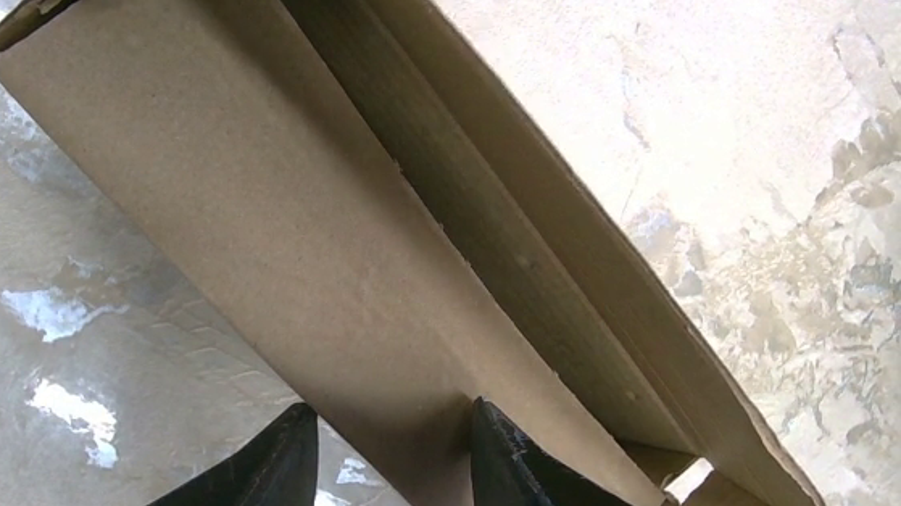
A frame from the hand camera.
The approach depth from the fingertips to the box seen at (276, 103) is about three centimetres.
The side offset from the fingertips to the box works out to two centimetres left.
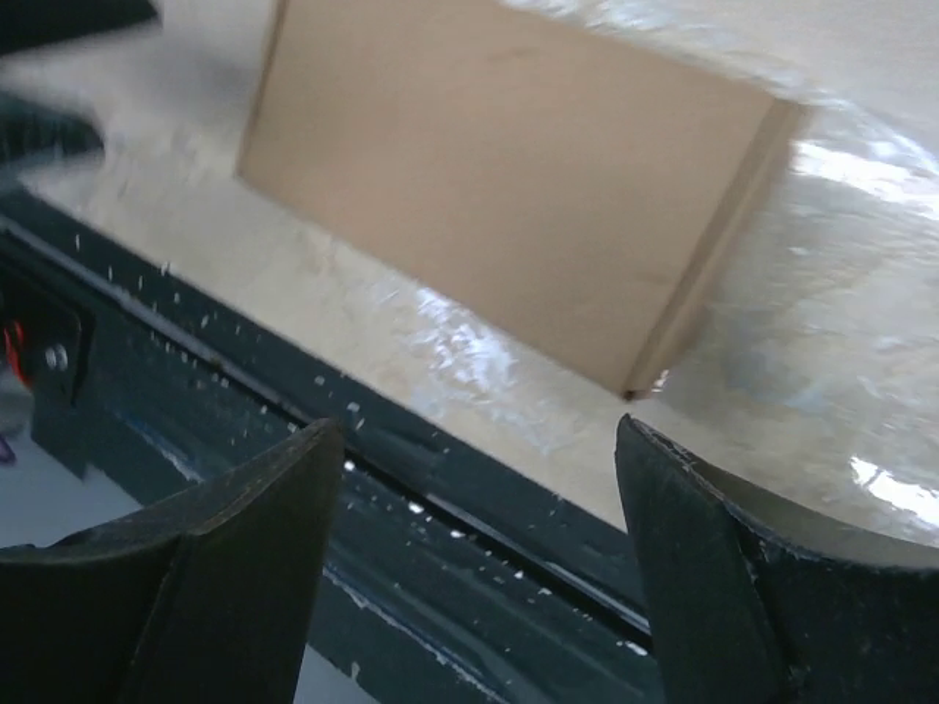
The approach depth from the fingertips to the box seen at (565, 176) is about seven centimetres.
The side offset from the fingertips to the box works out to three centimetres right.
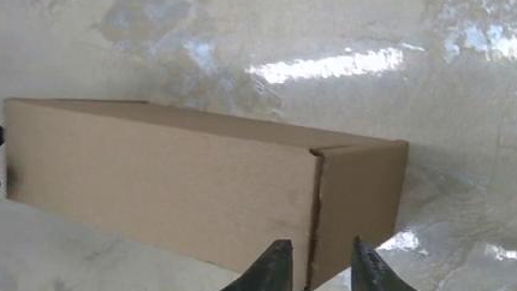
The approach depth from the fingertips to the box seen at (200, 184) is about three centimetres.
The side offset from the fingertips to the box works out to five centimetres left.
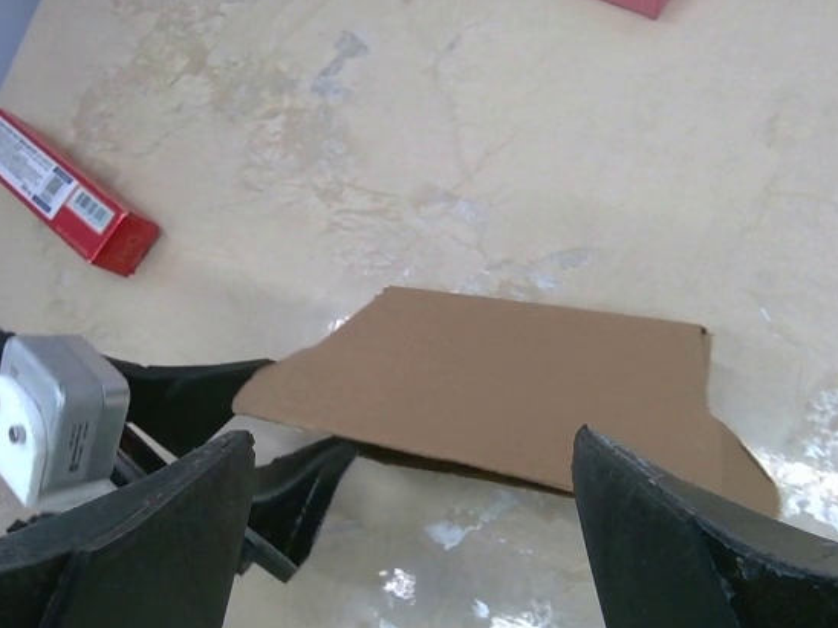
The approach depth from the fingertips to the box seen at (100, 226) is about twenty-eight centimetres.
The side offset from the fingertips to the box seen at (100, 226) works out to twenty-three centimetres left.
